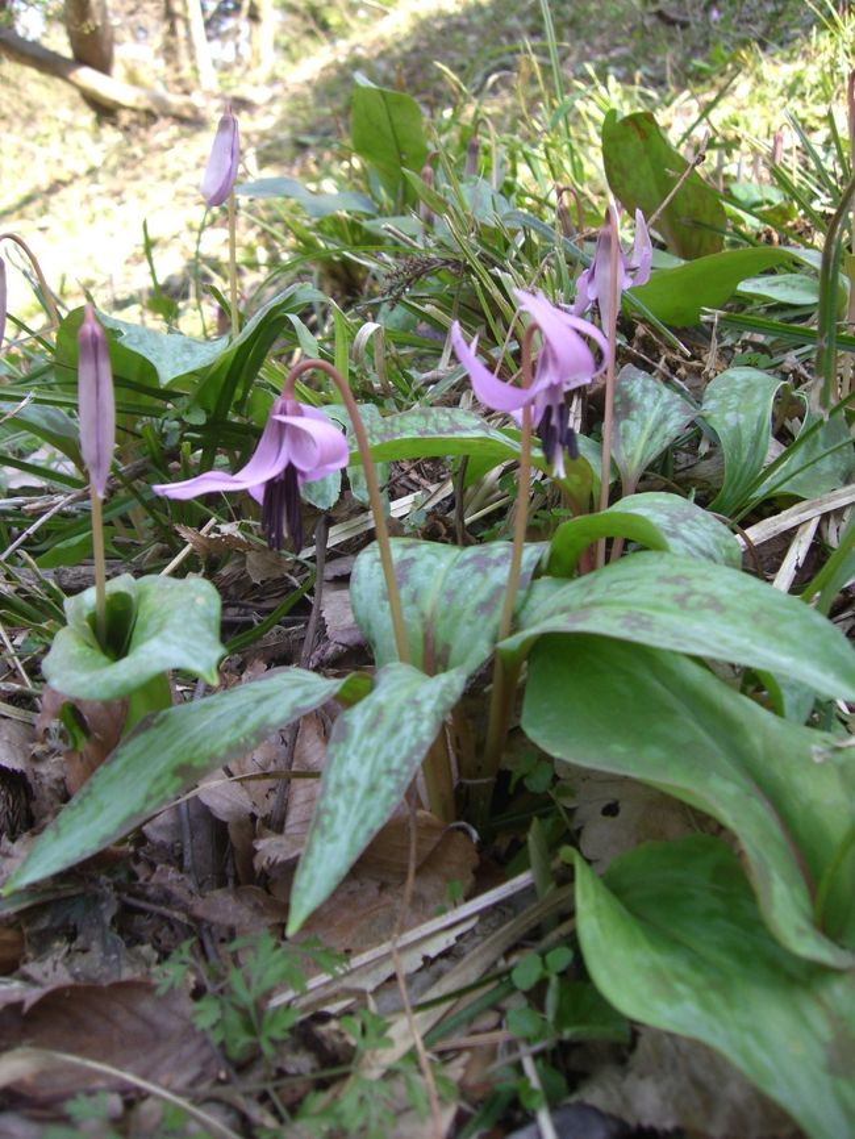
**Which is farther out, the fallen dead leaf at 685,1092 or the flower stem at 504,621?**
flower stem

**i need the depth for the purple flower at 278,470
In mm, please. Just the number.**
332

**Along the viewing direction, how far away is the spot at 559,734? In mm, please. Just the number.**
306

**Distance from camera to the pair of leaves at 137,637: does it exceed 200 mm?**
Yes.

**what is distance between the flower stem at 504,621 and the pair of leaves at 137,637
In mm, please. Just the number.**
98

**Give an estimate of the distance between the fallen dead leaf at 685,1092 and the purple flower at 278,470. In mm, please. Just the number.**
178

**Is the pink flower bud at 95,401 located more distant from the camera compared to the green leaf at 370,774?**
Yes.

